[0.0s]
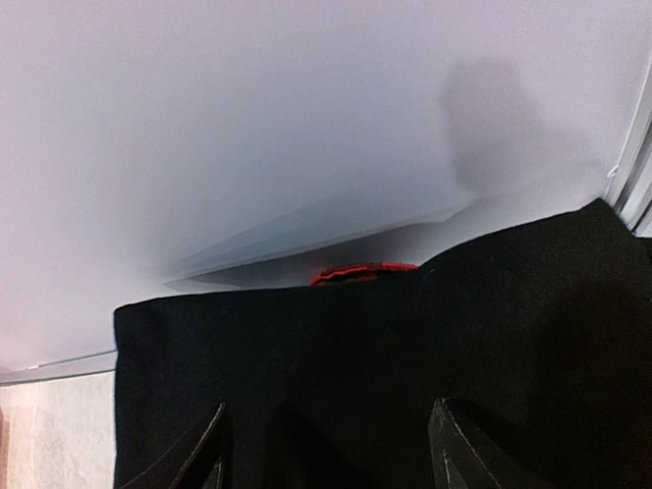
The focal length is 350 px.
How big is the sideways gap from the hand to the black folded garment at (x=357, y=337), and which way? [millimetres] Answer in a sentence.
It comes to 11 millimetres right.
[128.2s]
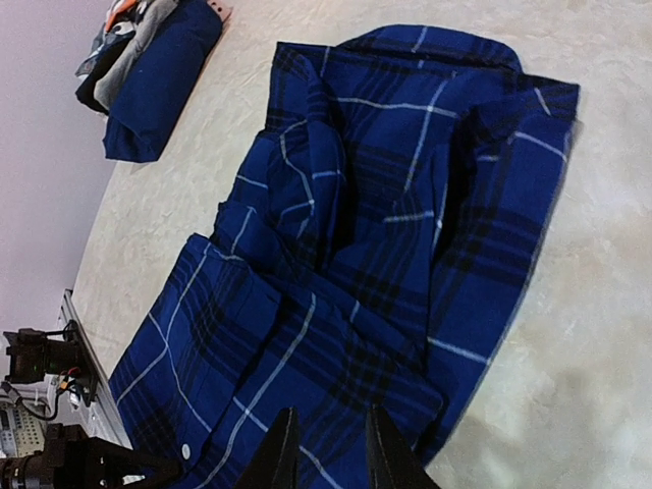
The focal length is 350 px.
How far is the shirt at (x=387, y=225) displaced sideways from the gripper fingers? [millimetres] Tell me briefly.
Approximately 38 millimetres right.
